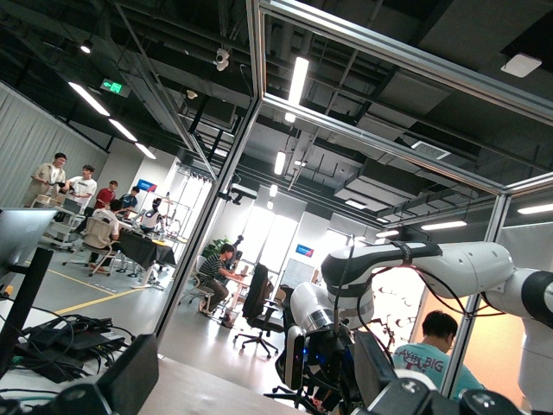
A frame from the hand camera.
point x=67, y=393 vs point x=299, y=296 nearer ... Point x=67, y=393.
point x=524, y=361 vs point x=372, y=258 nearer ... Point x=372, y=258.
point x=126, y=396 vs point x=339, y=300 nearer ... Point x=126, y=396.
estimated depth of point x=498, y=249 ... 70.4 cm.
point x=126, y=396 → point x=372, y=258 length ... 55.1 cm.
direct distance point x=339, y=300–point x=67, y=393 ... 59.6 cm.
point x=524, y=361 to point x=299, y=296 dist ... 51.5 cm.
